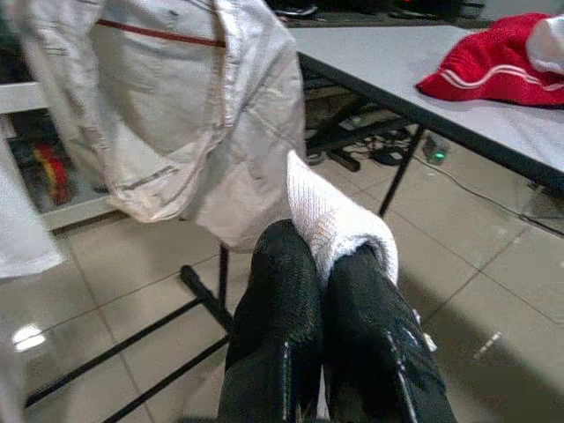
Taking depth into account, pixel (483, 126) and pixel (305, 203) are 15.9 in apart.
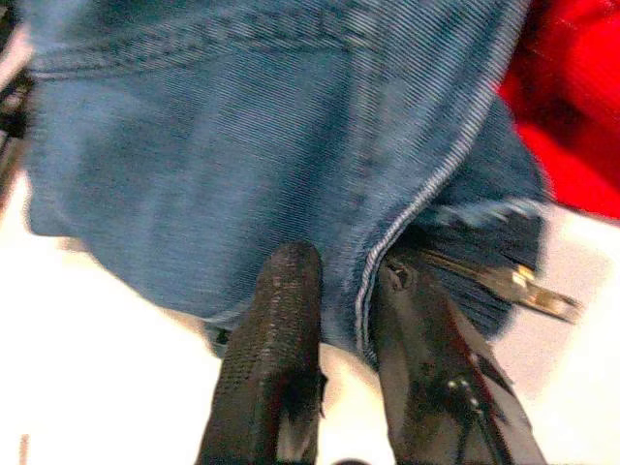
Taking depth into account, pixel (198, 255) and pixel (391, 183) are 2.3 in apart.
